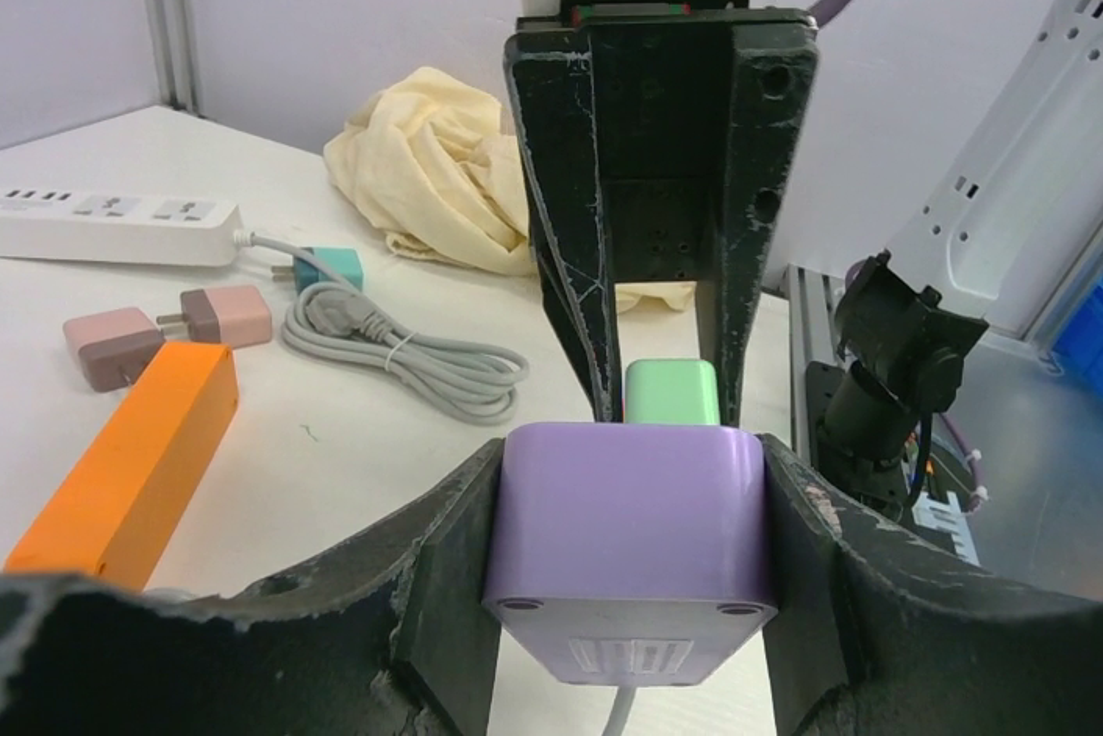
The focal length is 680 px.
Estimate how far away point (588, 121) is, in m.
0.17
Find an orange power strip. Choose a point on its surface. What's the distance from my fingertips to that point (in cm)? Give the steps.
Where the fingertips would meet: pixel (633, 448), depth ≈ 14.9 cm
Orange power strip: pixel (103, 525), depth ≈ 27.8 cm
Ahead = object depth − fingertip depth = 27.8 − 14.9 = 12.9 cm
Right of the fingertips ≈ -22.2 cm
Down from the fingertips ≈ 4.9 cm
Total distance = √(ahead² + right² + down²) = √(12.9² + (-22.2)² + 4.9²) = 26.1 cm
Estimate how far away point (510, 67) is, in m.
0.16
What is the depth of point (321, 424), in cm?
41.3
